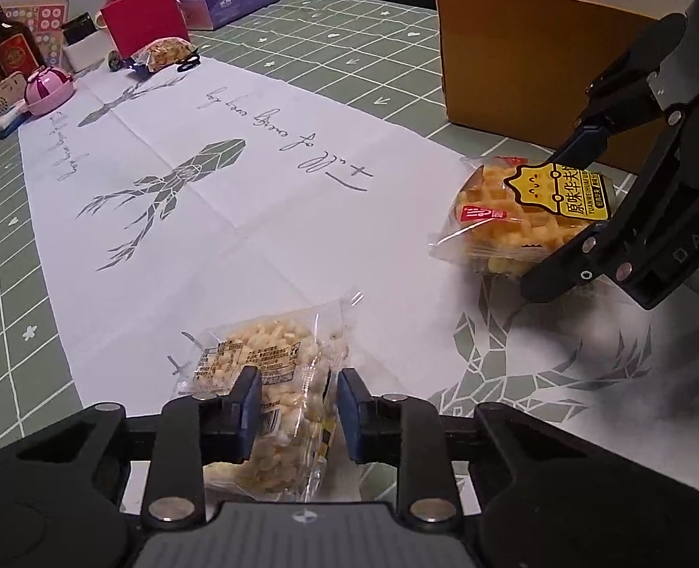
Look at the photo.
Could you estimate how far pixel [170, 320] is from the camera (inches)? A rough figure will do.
Around 10 inches.
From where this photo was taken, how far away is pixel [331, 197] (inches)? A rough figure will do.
Around 12 inches.
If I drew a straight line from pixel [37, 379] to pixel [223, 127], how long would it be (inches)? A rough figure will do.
Around 11 inches.
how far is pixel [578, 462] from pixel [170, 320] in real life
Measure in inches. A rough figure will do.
Around 9 inches.
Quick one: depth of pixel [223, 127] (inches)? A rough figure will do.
Around 15 inches.
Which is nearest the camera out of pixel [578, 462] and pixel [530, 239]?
Pixel [578, 462].
